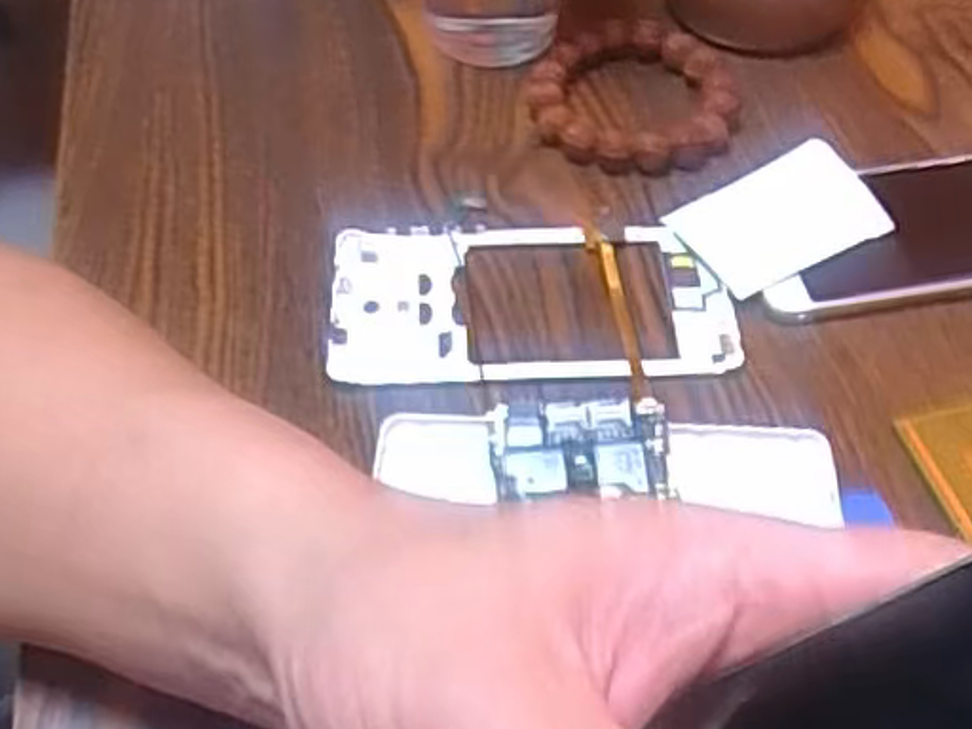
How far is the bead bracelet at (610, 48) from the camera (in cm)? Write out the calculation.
Endpoints: (527, 97), (740, 97)
Actual size: about 8.9 cm
Apparent size = 740 - 527 = 213 px
Focal length: about 1160 px
Distance from the camera = focal length * actual size / apparent size = 1160 * 8.9 / 213 = 48.5 cm
